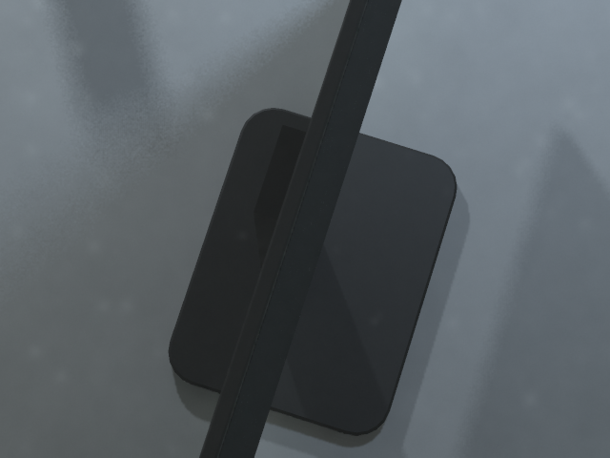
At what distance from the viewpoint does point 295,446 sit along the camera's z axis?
1.179m

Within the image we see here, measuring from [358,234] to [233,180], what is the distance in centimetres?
10.2

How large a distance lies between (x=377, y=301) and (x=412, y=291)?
2.7 cm

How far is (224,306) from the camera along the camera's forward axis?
1.190m

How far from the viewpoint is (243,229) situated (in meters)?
1.202

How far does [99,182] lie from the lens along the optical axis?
1.219 metres

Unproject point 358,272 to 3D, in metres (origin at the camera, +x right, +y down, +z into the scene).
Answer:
(0.040, 0.032, 1.195)

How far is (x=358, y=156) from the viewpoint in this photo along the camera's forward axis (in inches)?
47.78

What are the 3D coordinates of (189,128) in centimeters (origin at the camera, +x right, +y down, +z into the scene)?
(-8.9, -7.7, 122.8)

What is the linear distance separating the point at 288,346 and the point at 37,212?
249 millimetres

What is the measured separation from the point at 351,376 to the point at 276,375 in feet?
0.457

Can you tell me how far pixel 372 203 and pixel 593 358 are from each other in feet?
0.658

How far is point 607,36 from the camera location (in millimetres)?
1244

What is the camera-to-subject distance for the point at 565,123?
1.229 m

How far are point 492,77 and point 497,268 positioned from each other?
149 millimetres

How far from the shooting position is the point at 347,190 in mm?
1208

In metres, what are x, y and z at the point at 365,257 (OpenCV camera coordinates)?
(0.045, 0.021, 1.198)

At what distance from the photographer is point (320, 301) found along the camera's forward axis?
119.1cm
